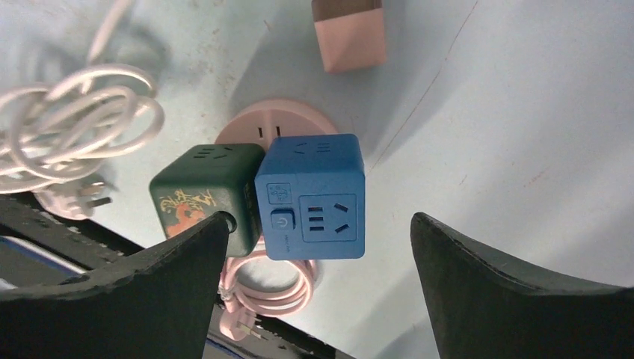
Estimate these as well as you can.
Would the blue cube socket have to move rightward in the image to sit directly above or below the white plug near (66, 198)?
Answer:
no
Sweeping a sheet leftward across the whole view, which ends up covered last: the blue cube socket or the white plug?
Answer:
the white plug
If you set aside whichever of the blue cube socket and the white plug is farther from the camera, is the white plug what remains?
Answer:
no
